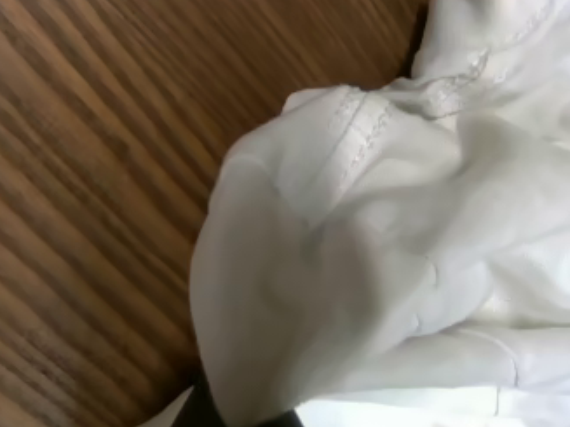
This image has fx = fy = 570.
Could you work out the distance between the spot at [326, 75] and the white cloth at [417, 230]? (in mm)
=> 45 millimetres
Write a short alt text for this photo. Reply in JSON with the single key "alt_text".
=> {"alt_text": "A crumpled white cloth with stitched seams lying on brown wood grain, seen close up."}
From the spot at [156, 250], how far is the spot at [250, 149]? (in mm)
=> 36 millimetres
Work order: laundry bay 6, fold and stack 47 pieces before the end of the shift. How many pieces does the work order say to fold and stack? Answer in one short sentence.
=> The work order says to fold and stack 47 pieces.
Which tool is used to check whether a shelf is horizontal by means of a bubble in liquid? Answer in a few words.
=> A spirit level.
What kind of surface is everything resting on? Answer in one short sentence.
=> It is resting on a brown surface with dark, streaky wood grain.
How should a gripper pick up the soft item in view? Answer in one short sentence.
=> Pinch a raised fold gently and lift slowly so the fabric doesn't snag or tear.
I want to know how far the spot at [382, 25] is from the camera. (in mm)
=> 141 millimetres
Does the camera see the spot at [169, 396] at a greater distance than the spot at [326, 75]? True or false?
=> true
